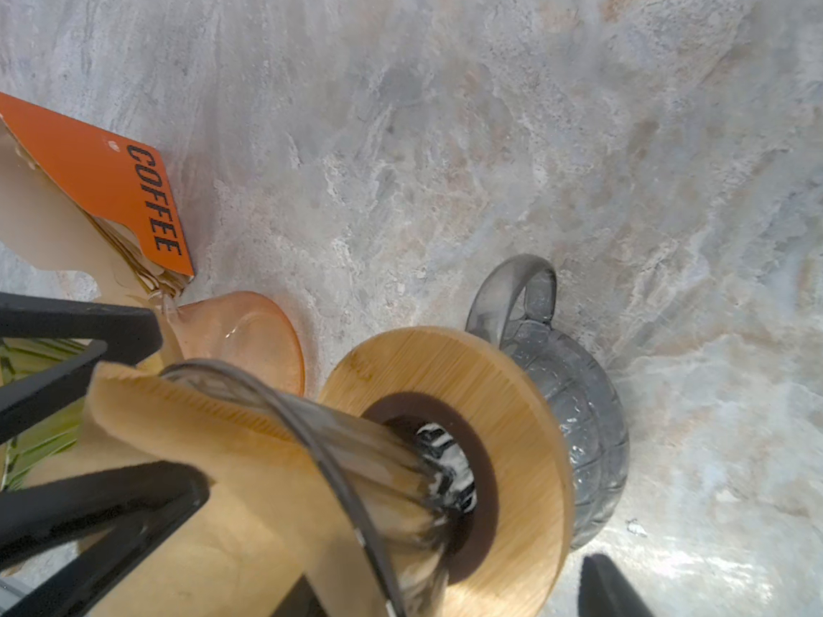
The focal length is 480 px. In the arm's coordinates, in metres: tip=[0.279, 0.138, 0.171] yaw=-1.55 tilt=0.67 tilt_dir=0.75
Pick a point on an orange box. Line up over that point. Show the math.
Orange box: at (64, 187)
Where the gripper would land: (539, 491)
Gap right in the picture ≈ -0.312 m
Gap up in the picture ≈ 0.124 m
Picture right, in the arm's axes = (cos(yaw), sin(yaw)) = (cos(-1.55), sin(-1.55)) = (0.021, -1.000)
Picture up, in the arm's axes = (-sin(yaw), cos(yaw)) = (1.000, 0.021)
Move = gap right * picture right + gap up * picture up = -0.312 * (0.021, -1.000) + 0.124 * (1.000, 0.021) = (0.117, 0.315) m
Target = tip + move = (0.279, 0.138) + (0.117, 0.315) = (0.396, 0.453) m
Distance to move = sqrt(0.117^2 + 0.315^2) = 0.336 m
Lined up to begin with (within 0.02 m)? 0.336 >= 0.02, so no
